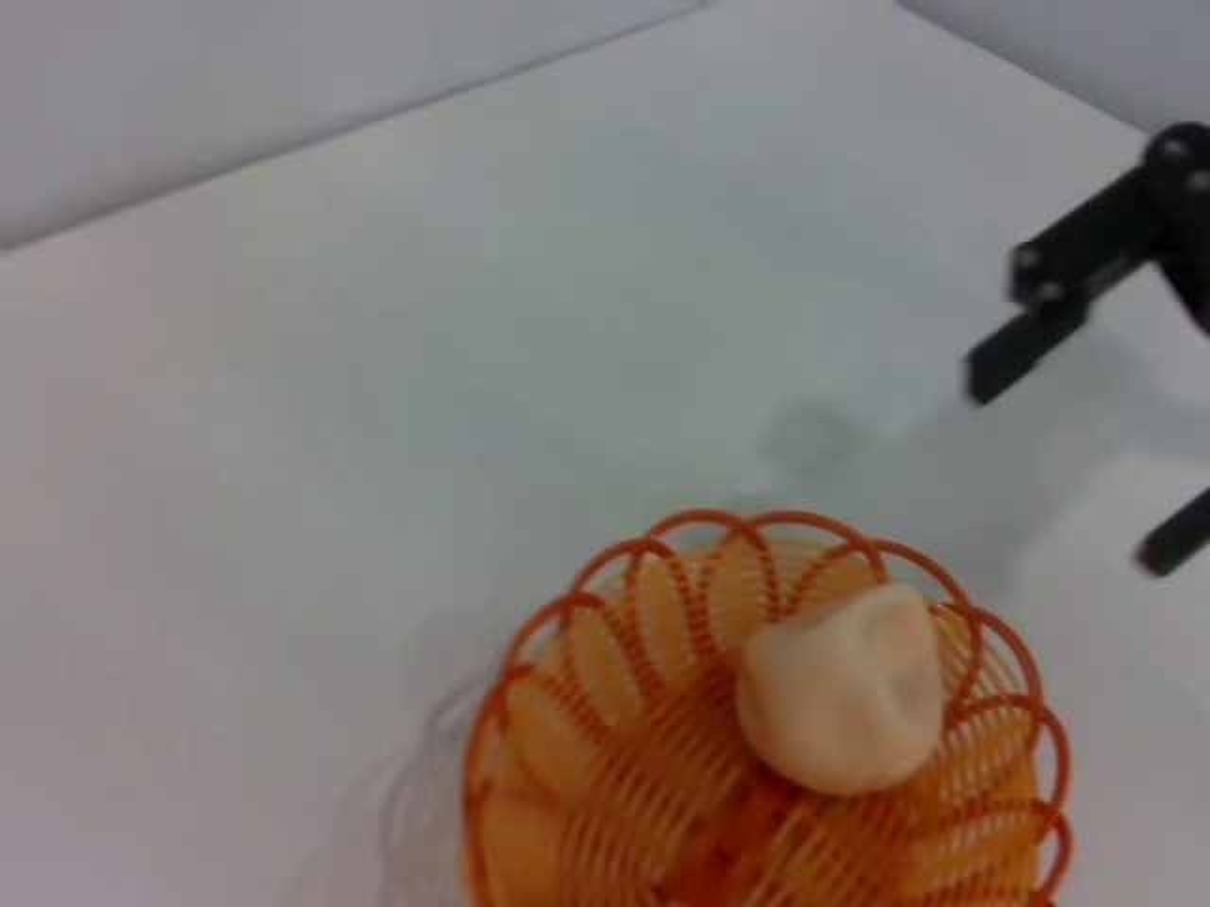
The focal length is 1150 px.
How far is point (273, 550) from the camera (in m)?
0.338
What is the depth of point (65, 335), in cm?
37.8
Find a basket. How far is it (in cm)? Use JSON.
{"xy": [624, 792], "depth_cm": 29.2}
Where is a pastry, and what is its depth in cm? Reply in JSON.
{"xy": [840, 684], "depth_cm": 28.8}
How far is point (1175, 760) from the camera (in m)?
0.379
